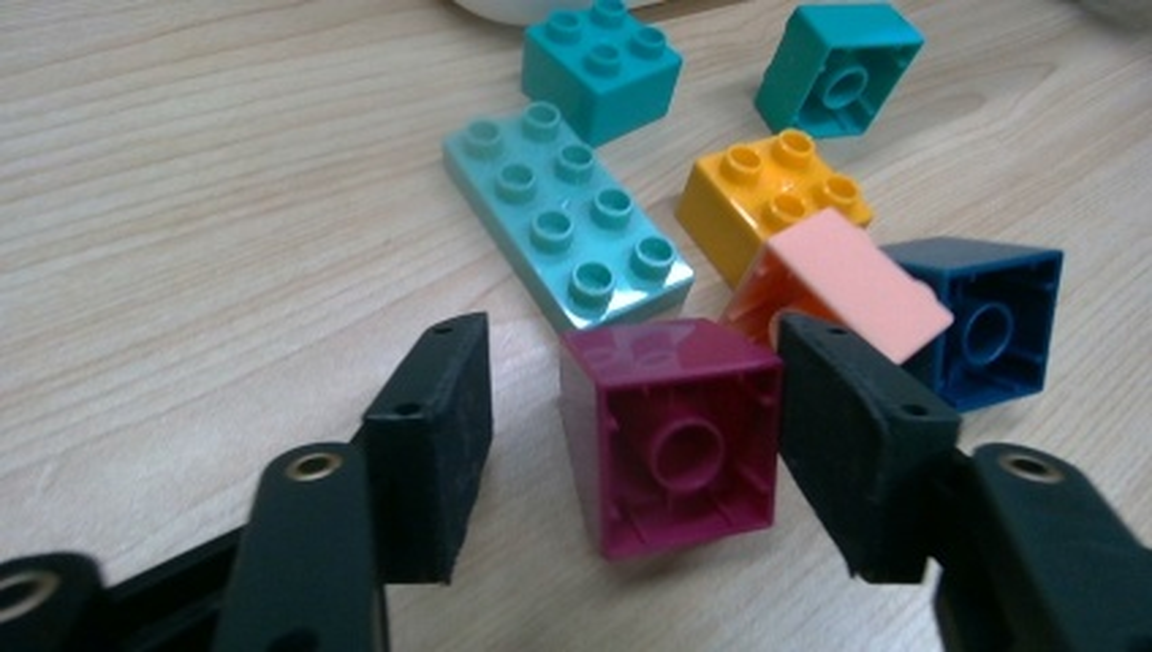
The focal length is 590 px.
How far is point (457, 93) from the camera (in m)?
0.168
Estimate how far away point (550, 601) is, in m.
0.101
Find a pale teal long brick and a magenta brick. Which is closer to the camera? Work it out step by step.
Pale teal long brick: pixel (569, 221), depth ≈ 12.8 cm
Magenta brick: pixel (672, 438), depth ≈ 8.6 cm
Compare the depths: 8.6 < 12.8
Answer: magenta brick
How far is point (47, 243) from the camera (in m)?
0.124
